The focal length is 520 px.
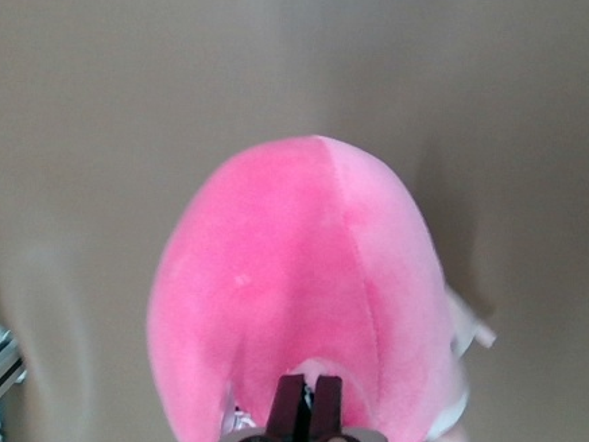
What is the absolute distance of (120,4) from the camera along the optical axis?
0.524 m

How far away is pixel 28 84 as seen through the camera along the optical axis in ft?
1.836

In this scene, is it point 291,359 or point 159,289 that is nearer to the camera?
point 291,359

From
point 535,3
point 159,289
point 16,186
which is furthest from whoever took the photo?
point 16,186

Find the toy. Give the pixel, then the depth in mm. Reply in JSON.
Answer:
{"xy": [302, 291], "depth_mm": 166}

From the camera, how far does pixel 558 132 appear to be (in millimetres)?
530

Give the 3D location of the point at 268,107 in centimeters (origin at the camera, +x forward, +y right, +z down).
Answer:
(54.7, -2.6, -11.9)

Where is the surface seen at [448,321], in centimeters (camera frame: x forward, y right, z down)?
(18.4, 5.5, 3.6)

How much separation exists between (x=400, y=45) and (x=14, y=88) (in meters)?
0.400

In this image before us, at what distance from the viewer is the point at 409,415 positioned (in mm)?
165

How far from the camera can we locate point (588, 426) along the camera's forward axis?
2.151ft

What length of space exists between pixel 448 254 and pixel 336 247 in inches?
17.61

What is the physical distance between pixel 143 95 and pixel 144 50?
0.045m

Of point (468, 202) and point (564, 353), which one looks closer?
point (468, 202)

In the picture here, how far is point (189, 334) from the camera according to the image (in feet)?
0.543

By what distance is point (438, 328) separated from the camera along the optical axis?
0.178m

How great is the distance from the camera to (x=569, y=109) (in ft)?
1.708

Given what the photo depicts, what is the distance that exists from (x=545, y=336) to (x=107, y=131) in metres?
0.559
